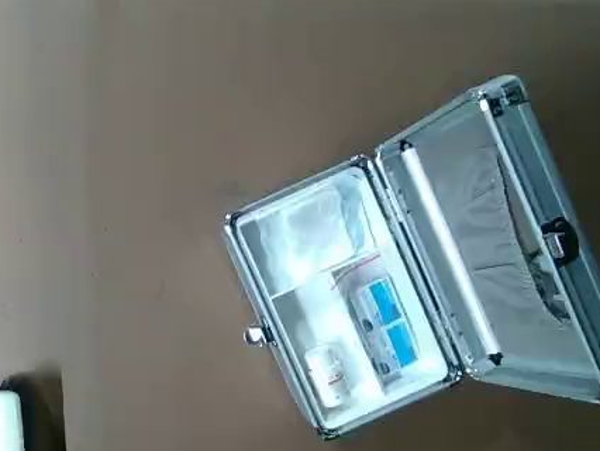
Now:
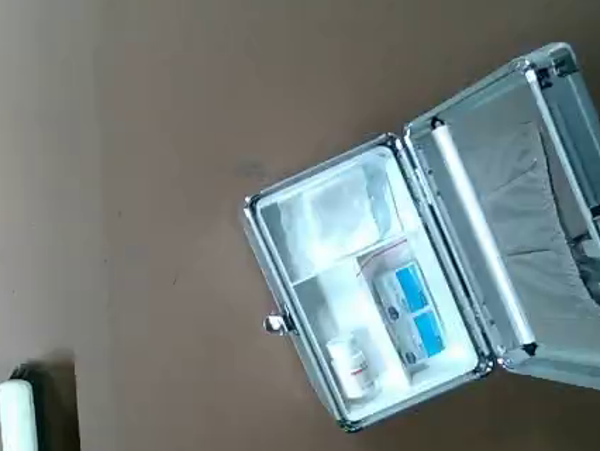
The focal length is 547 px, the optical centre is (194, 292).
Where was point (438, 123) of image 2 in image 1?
[407, 145]
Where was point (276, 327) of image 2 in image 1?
[256, 339]
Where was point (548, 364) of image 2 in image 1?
[512, 372]
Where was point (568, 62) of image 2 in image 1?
[517, 93]
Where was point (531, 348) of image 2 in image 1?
[497, 358]
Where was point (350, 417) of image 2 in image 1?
[327, 425]
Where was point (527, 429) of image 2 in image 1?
[498, 437]
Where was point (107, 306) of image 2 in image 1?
[94, 319]
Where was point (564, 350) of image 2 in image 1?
[525, 359]
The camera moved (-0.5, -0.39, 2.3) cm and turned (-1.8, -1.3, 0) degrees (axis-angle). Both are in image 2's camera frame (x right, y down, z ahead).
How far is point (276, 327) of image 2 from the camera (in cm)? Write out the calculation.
Match in image 1: (256, 339)
Lens distortion: small
Without the rotation = (256, 339) rotated by (1.8, 1.3, 0) degrees = (268, 322)
Shift in x = 268 − 276 = -8 px, too small to triangulate
Estimated depth ≈ 55.3 cm
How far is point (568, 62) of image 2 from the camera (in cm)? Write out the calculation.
Match in image 1: (517, 93)
Lens distortion: small
Without the rotation = (517, 93) rotated by (1.8, 1.3, 0) degrees = (538, 70)
Shift in x = 538 − 568 = -30 px
Pixels from centre = 538 − 194 = 344 px
Depth = (focal length × move right − pixels from centre × move ahead) / shift = (547 × (-0.5) − 344 × 2.3) / (-30) = (-273.5 − 791.2) / (-30) = -1064.7 / (-30) = 35.5 cm
